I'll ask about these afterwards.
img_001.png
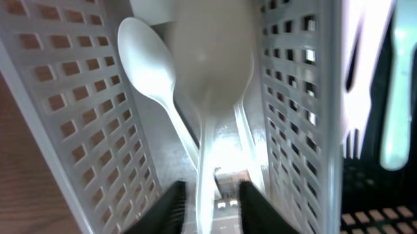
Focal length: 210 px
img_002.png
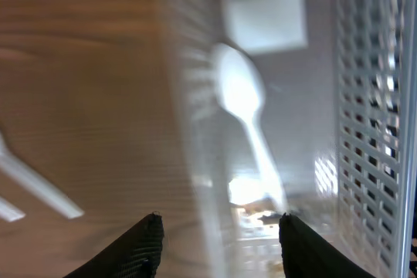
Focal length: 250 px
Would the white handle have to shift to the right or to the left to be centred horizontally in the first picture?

left

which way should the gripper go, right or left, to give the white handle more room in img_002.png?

right

